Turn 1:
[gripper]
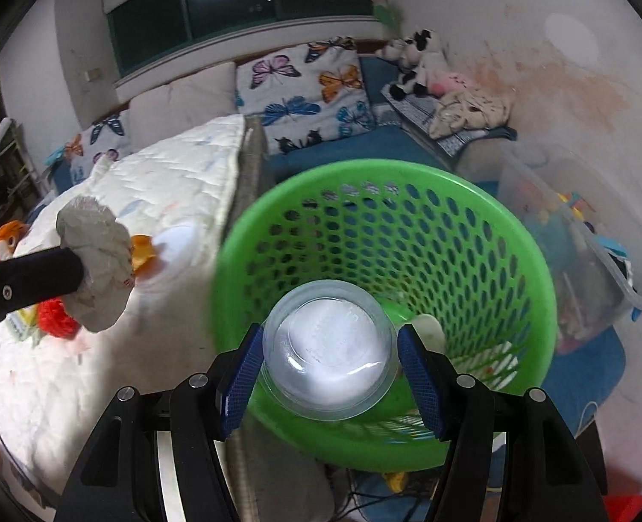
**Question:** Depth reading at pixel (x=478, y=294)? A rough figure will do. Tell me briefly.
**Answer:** Roughly 25 cm.

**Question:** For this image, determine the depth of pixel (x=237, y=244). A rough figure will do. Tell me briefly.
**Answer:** 20 cm or so.

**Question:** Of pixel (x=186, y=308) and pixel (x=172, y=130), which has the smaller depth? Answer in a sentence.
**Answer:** Pretty sure it's pixel (x=186, y=308).

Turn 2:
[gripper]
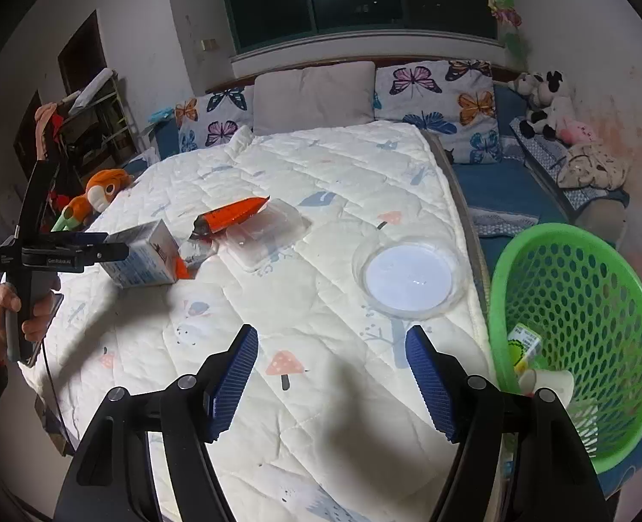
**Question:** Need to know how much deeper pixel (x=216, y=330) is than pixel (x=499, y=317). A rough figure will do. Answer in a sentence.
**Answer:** It's 5 cm farther away.

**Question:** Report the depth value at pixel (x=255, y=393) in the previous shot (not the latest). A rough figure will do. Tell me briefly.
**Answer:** Close to 13 cm.

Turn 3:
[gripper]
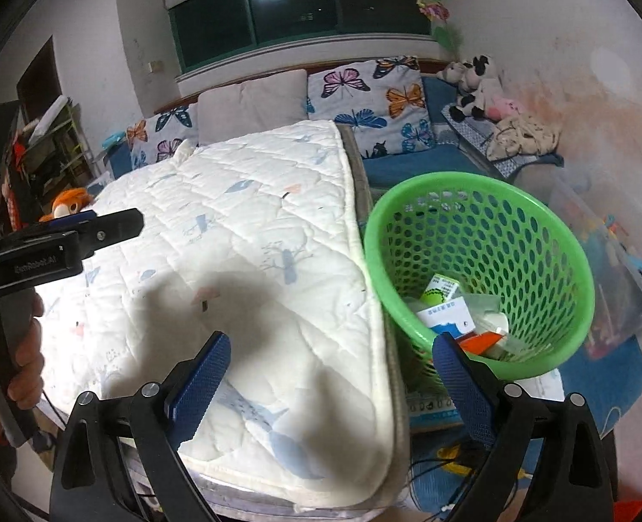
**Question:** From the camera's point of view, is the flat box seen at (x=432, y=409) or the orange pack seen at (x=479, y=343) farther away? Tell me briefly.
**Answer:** Probably the flat box.

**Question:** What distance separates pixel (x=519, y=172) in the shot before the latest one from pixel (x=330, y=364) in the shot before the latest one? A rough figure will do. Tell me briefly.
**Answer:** Best guess: 119 cm.

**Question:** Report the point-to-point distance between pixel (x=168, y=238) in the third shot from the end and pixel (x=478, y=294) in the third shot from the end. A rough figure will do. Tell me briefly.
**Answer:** Around 33 cm.

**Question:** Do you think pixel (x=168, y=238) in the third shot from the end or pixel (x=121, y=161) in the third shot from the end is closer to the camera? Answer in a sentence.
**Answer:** Pixel (x=168, y=238) in the third shot from the end is in front.

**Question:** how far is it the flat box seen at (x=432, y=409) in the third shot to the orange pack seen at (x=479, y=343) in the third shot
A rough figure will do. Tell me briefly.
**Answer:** About 19 cm, straight-line.

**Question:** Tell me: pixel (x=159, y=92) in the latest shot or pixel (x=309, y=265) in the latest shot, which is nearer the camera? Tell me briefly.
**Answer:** Closer: pixel (x=309, y=265) in the latest shot

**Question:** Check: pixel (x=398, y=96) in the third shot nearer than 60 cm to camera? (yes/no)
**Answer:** No.

